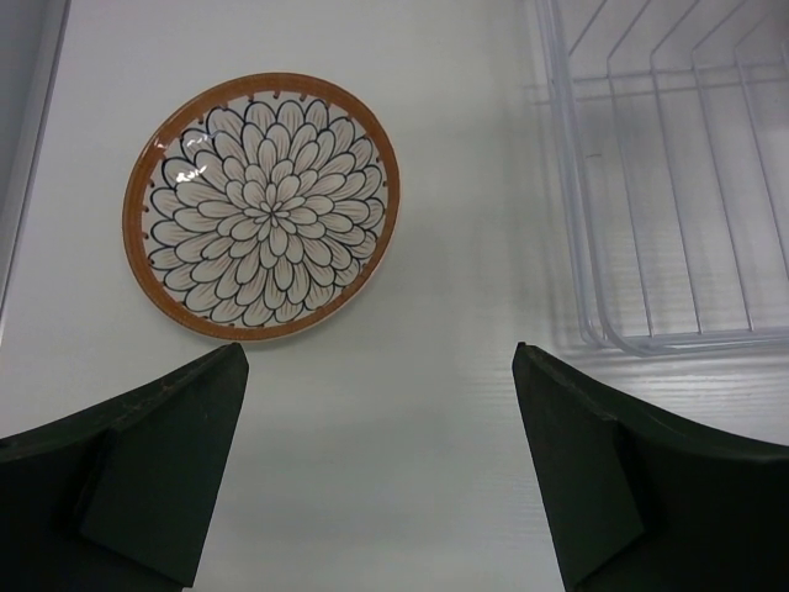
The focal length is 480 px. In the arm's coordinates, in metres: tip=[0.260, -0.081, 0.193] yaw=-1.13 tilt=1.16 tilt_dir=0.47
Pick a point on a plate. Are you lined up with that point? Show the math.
Plate: pixel (261, 204)
Spot straight below the gripper: (408, 402)
Gap right in the picture ≈ -0.109 m
Gap up in the picture ≈ 0.150 m
Picture right, in the arm's axes = (cos(yaw), sin(yaw)) = (cos(-1.13), sin(-1.13)) = (0.427, -0.904)
Picture up, in the arm's axes = (-sin(yaw), cos(yaw)) = (0.904, 0.427)
Move = gap right · picture right + gap up · picture up = -0.109 · (0.427, -0.904) + 0.150 · (0.904, 0.427) = (0.089, 0.163) m
New position = tip + move = (0.260, -0.081) + (0.089, 0.163) = (0.349, 0.082) m
Distance to move = √(0.089² + 0.163²) = 0.186 m
Lined up (within 0.02 m)? 0.186 ≥ 0.02, so no
